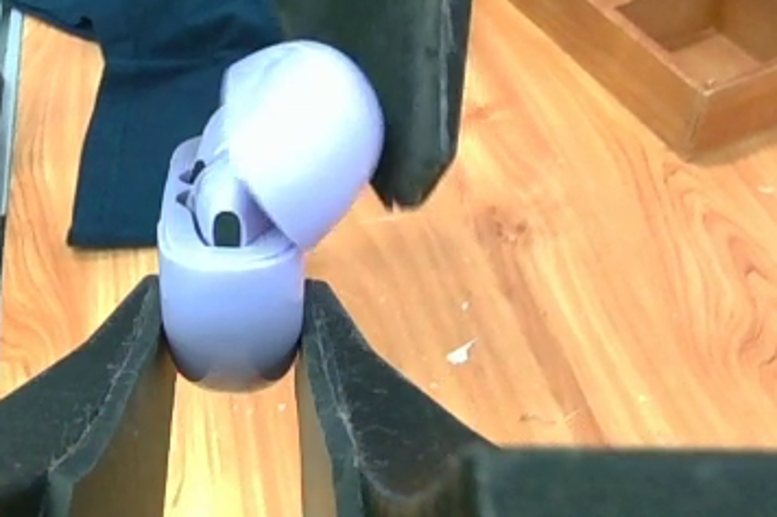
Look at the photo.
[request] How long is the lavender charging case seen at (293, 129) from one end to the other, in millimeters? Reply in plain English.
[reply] Measured along its longest side, the lavender charging case seen at (293, 129) is about 49 mm.
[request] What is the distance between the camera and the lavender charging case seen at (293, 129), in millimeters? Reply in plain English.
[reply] The photo places the lavender charging case seen at (293, 129) at a depth of 107 mm.
